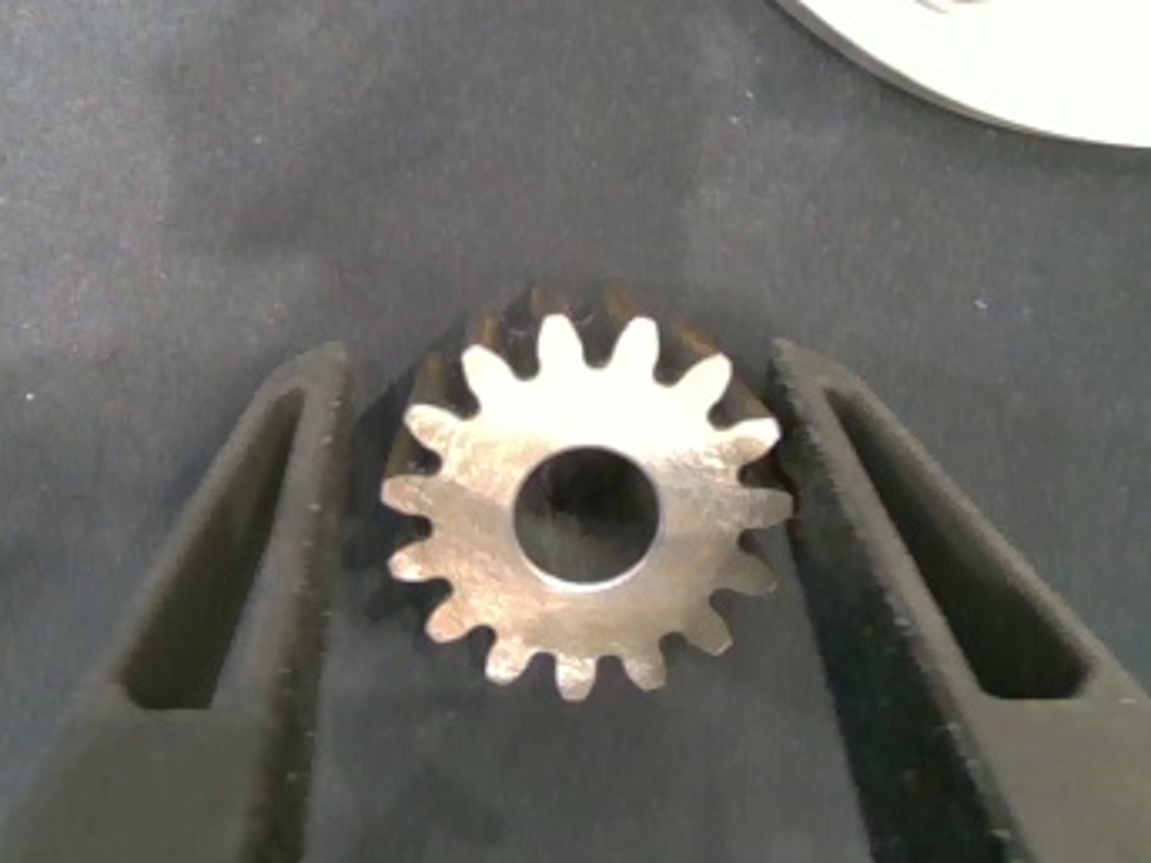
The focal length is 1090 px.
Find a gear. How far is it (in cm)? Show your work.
Location: (583, 423)
Endpoints: (389, 506), (791, 506)
Size in pixels = 791 − 389 = 402 px
Actual size ≈ 3.9 cm
Depth = focal length × actual size ÷ size in pixels = 1090 × 3.9 ÷ 402 = 10.6 cm
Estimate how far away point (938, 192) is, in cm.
12.3
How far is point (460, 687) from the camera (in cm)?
14.2
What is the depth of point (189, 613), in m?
0.09
